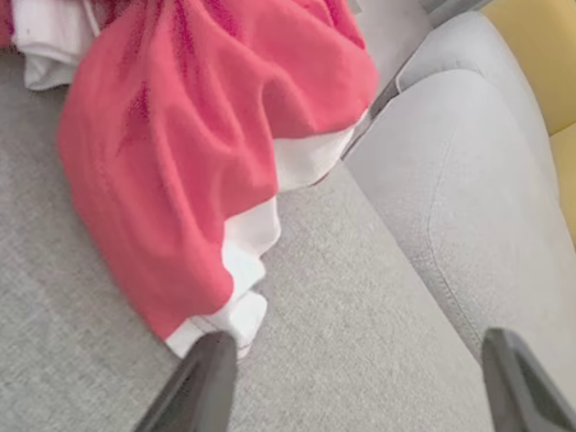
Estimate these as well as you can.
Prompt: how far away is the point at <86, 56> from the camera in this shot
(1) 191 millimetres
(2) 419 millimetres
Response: (1)

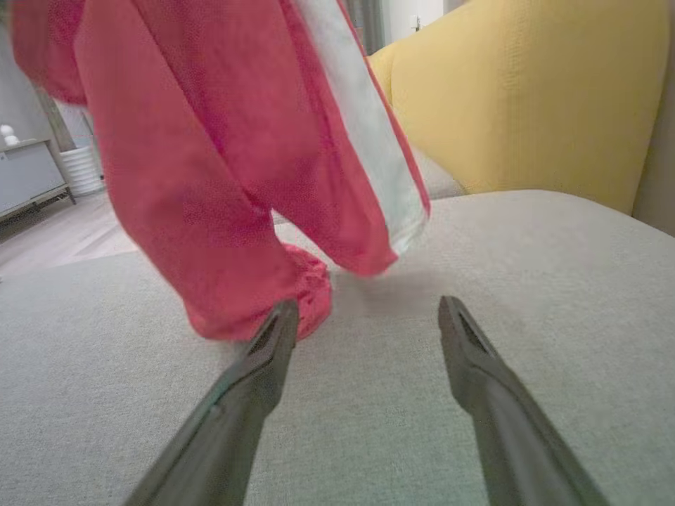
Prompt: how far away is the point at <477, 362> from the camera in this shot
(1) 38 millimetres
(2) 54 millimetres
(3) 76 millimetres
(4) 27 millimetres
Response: (3)

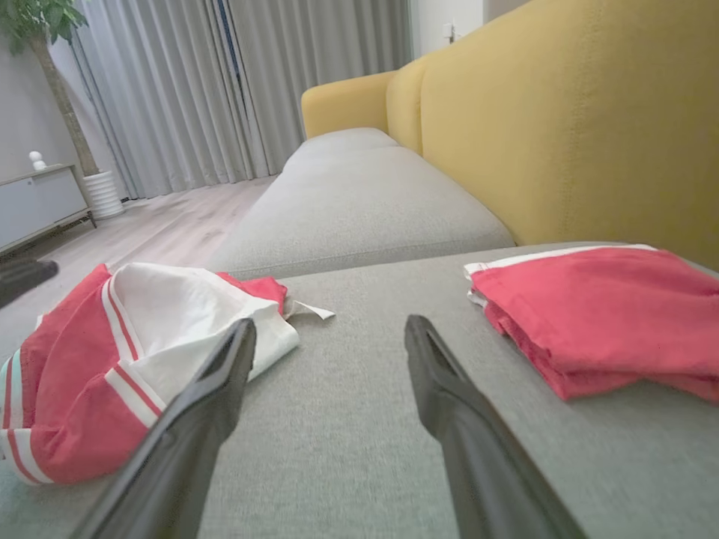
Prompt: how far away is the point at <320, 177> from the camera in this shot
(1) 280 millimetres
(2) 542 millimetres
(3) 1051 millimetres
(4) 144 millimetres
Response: (3)

